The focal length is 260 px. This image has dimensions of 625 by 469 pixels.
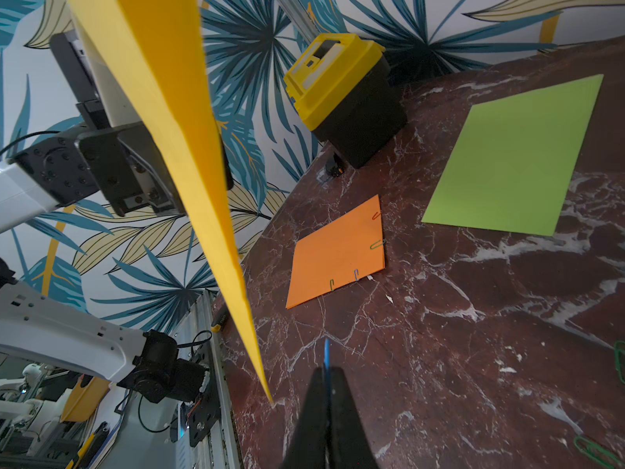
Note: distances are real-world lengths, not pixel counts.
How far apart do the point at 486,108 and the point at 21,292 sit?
2.314 feet

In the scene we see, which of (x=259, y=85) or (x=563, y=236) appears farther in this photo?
(x=259, y=85)

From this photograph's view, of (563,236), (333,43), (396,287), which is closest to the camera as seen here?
(563,236)

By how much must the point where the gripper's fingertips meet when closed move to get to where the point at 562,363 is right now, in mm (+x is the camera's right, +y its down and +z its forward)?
(196, 48, 107)

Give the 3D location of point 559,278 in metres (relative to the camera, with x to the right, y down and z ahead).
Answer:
(0.227, 0.037, 0.230)

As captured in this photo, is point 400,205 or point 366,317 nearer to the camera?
point 366,317

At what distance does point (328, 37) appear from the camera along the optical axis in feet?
1.93

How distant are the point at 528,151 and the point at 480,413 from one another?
0.925ft

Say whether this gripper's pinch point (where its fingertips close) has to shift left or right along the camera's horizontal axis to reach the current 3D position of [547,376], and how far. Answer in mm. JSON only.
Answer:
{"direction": "right", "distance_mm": 186}

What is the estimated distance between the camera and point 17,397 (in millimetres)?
1059

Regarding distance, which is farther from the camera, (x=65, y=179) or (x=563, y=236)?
(x=65, y=179)

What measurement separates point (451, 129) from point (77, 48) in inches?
18.67

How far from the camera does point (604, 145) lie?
25.6cm

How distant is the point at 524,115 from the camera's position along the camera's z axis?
1.116 feet

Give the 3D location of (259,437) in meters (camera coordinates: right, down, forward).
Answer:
(-0.075, 0.271, 0.385)

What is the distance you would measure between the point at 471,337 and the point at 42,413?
1.55 meters

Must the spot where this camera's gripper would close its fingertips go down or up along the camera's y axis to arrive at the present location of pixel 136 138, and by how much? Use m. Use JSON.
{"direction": "up", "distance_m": 0.113}

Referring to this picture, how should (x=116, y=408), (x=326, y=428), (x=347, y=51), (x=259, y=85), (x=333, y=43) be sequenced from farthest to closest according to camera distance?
(x=116, y=408) → (x=259, y=85) → (x=333, y=43) → (x=347, y=51) → (x=326, y=428)

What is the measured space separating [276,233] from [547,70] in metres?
0.57

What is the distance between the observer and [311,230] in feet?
1.88

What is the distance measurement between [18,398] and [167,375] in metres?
1.09

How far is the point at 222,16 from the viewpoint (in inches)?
25.38

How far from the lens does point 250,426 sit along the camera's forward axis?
408 millimetres

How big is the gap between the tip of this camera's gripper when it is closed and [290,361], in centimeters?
35.3

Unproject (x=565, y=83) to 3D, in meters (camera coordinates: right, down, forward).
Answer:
(0.326, -0.181, 0.320)

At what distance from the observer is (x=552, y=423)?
19.2 centimetres

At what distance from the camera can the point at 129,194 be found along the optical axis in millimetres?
229
